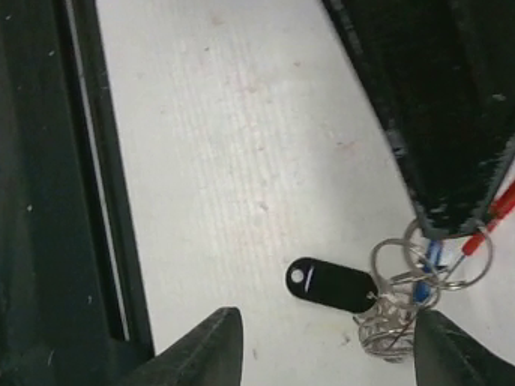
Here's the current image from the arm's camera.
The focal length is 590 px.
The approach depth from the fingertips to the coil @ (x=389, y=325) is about 8.6 centimeters.
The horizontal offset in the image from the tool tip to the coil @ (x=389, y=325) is 3.0 centimeters to the right.
